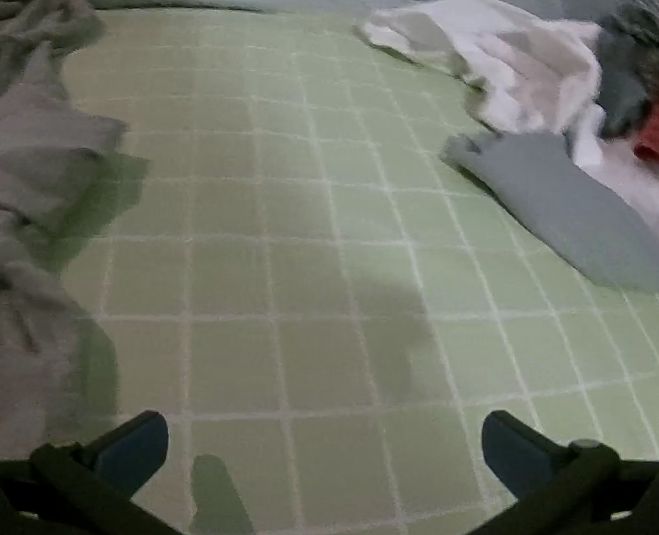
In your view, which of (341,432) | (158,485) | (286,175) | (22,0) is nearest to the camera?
(158,485)

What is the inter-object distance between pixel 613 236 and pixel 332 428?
246 mm

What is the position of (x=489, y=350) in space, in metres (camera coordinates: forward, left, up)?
(0.235, -0.080, -0.040)

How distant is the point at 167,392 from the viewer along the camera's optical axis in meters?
0.185

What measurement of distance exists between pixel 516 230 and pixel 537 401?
0.125 metres

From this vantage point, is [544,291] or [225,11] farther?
[225,11]

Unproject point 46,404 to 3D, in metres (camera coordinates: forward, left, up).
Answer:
(0.155, 0.104, -0.049)

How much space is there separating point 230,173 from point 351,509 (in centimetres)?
19.7

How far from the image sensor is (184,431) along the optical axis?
17.5cm

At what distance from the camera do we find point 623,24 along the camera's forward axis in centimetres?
40.1

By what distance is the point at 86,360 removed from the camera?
0.612ft

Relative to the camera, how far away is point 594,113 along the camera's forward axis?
15.10 inches

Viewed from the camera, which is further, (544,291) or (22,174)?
(544,291)

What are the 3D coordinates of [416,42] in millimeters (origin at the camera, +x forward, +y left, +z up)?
(442, -84, 218)

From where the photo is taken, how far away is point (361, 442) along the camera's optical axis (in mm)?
188

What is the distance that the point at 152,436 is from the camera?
0.368 ft

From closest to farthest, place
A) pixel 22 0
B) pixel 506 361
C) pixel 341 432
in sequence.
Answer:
pixel 341 432 < pixel 506 361 < pixel 22 0

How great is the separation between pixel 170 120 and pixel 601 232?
303 mm

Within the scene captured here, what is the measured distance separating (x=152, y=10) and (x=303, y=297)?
1.305 feet

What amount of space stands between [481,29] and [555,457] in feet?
1.703

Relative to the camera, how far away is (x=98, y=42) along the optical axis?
1.260 feet

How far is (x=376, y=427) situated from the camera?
0.195m

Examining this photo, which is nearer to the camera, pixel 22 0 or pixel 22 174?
pixel 22 174
